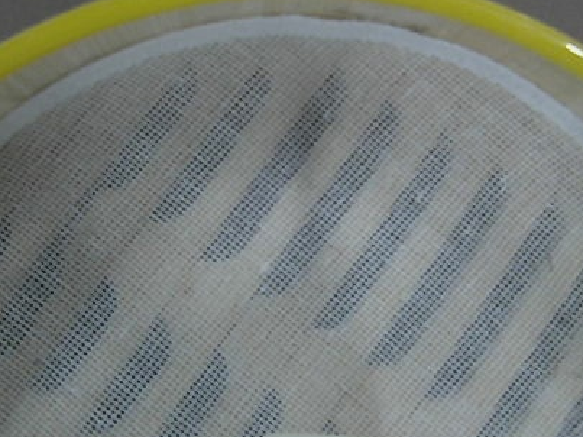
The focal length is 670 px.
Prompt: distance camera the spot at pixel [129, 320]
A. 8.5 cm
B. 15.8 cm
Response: B.

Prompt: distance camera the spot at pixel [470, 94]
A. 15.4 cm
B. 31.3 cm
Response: A.

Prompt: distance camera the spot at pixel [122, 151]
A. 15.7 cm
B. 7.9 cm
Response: A.

